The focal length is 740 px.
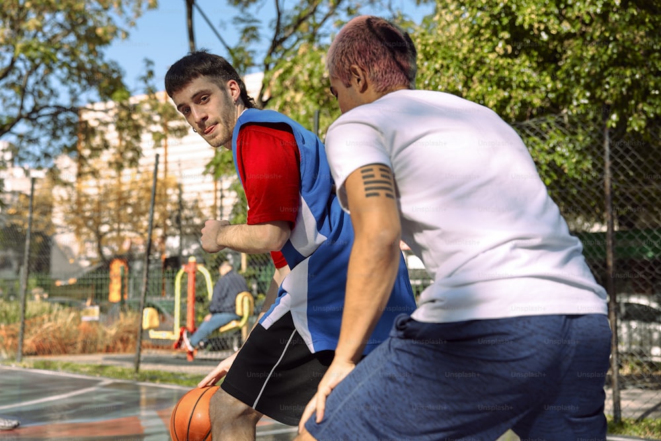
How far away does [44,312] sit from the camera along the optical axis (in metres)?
14.7

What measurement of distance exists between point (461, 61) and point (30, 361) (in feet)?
28.0

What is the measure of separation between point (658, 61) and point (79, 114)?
1277 cm

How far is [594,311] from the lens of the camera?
1.75m

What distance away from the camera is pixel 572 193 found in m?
9.52

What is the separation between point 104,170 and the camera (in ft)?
86.2

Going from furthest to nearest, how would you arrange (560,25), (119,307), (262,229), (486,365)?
(119,307) > (560,25) > (262,229) > (486,365)

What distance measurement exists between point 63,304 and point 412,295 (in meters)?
13.8

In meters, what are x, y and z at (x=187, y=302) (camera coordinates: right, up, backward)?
(-2.41, -1.38, -12.49)

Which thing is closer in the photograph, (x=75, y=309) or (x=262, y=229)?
(x=262, y=229)

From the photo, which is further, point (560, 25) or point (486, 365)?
point (560, 25)

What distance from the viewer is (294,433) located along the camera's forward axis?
609 cm

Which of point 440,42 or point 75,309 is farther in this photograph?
point 75,309

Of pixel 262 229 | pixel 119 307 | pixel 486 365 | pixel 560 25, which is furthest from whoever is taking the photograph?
pixel 119 307

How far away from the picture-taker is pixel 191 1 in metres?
17.6

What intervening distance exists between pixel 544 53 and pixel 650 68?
1777mm

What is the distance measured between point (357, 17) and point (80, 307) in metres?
13.5

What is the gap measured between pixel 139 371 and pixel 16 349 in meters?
4.19

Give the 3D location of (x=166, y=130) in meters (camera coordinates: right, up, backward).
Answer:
(-3.63, 2.00, -16.47)

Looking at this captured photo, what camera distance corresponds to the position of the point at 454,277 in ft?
5.61

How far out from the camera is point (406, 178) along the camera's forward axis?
1800 millimetres

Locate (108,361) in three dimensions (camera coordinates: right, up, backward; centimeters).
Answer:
(-385, -245, -1282)

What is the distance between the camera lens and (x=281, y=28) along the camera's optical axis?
56.7ft
